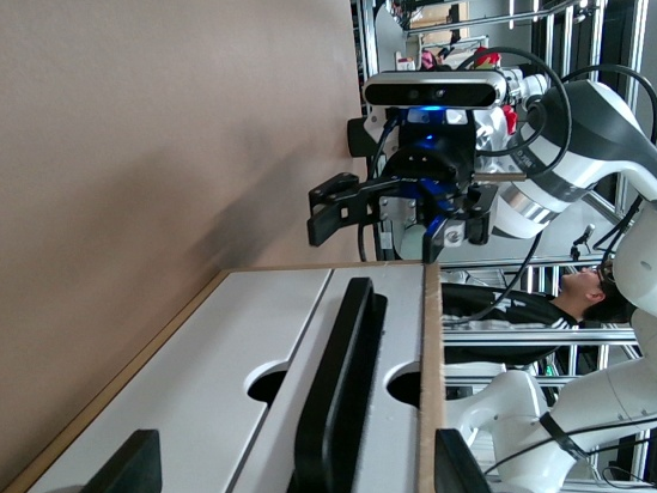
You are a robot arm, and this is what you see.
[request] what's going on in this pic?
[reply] A sideways view of a robot workspace, with a white arm and black gripper next to a wood-edged white unit and a person in the background.
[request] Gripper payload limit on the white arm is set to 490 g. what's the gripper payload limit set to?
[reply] 490 g
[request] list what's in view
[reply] White robot arms, a black gripper with a camera bar, white panels with wood edging, a long black bar, metal framing, cables and a person.
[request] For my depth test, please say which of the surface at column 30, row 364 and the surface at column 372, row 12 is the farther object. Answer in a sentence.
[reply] It would be the surface at column 372, row 12.
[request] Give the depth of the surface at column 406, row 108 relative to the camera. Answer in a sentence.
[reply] I'd estimate 41.2 centimetres.
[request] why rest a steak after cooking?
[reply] Resting helps the meat hold on to its juices when you cut it.
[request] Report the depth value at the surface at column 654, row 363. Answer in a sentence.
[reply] Its depth is about 68.0 centimetres.
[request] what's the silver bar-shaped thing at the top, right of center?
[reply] a camera module
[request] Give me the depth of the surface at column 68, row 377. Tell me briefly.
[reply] Maybe 26.0 centimetres.
